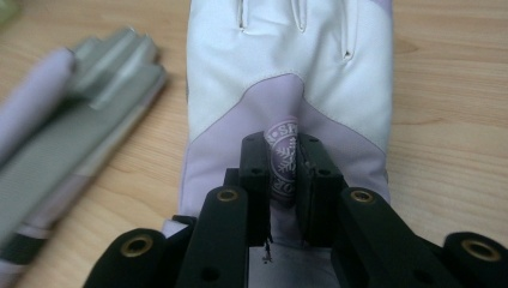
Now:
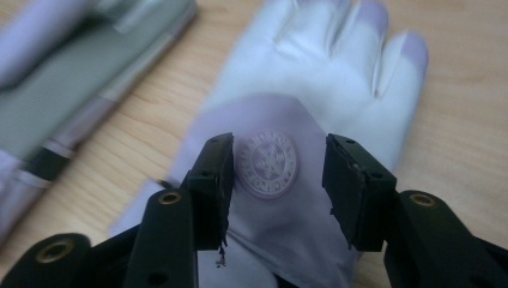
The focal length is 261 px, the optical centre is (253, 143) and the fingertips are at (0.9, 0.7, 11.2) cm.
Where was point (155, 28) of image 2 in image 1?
[127, 102]
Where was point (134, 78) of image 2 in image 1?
[109, 151]
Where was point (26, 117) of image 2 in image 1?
[2, 203]
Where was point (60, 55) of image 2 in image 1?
[39, 138]
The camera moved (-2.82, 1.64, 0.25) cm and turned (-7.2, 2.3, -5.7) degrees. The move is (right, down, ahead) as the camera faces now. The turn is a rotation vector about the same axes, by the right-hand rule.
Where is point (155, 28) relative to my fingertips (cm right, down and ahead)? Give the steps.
Same point in image 1: (127, 102)
Lens distortion: small
Corrected for the turn = (127, 102) rotated by (7.2, -2.3, 5.7) degrees = (116, 53)
Disparity in x = 116 - 155 = -39 px
Pixels from centre = 116 - 253 = -137 px
Depth = (focal length · move right - pixels from centre · move ahead) / disparity = (261 · (-2.82) - (-137) · 0.25) / (-39) = (-736.02 - (-34.25)) / (-39) = -701.77 / (-39) = 18.0 cm
Right of the camera = (x - centre x) · depth / focal length = (155 - 253) · 18.0 / 261 = -6.8 cm
Down from the camera = (y - centre y) · depth / focal length = (28 - 143) · 18.0 / 261 = -7.9 cm
Offset = (right, down, depth) - fingertips = (-6.8, -7.9, 18.0) - (0.9, 0.7, 11.2) = (-7.7, -8.6, 6.8) cm
Would the fingertips close on that exact spot? no
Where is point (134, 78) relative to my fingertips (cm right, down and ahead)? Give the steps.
Same point in image 1: (109, 151)
Lens distortion: small
Corrected for the turn = (109, 151) rotated by (7.2, -2.3, 5.7) degrees = (95, 103)
Disparity in x = 95 - 134 = -39 px
Pixels from centre = 95 - 253 = -158 px
Depth = (focal length · move right - pixels from centre · move ahead) / disparity = (261 · (-2.82) - (-158) · 0.25) / (-39) = (-736.02 - (-39.5)) / (-39) = -696.52 / (-39) = 17.9 cm
Right of the camera = (x - centre x) · depth / focal length = (134 - 253) · 17.9 / 261 = -8.2 cm
Down from the camera = (y - centre y) · depth / focal length = (78 - 143) · 17.9 / 261 = -4.5 cm
Offset = (right, down, depth) - fingertips = (-8.2, -4.5, 17.9) - (0.9, 0.7, 11.2) = (-9.1, -5.2, 6.7) cm
Would the fingertips close on that exact spot? no
